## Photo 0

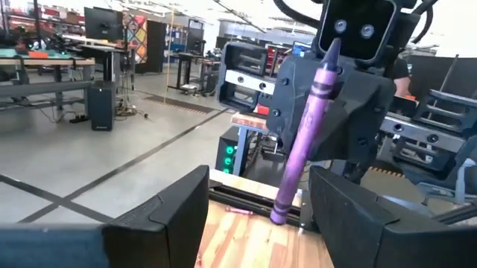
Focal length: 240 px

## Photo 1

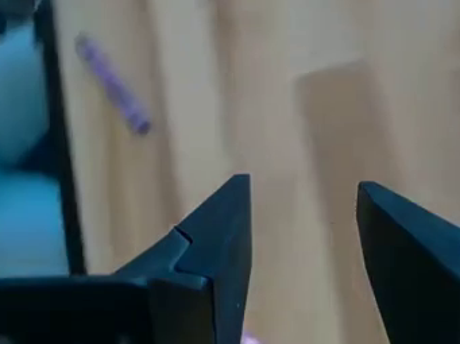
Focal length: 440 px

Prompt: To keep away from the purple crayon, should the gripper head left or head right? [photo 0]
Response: left

